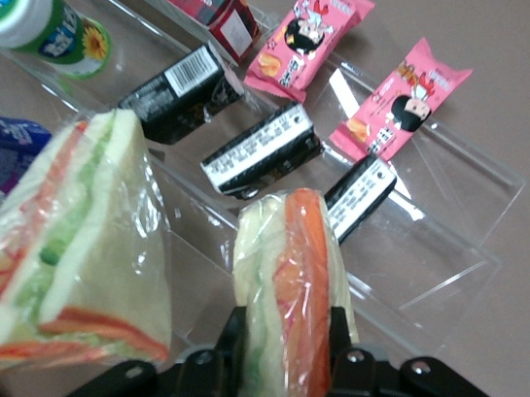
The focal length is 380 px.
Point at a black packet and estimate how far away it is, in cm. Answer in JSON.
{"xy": [171, 103], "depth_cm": 24.1}
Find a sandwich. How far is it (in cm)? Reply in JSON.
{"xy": [85, 296], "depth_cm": 13.8}
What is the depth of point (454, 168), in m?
0.371
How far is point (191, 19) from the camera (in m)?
0.280
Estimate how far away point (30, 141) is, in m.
0.214
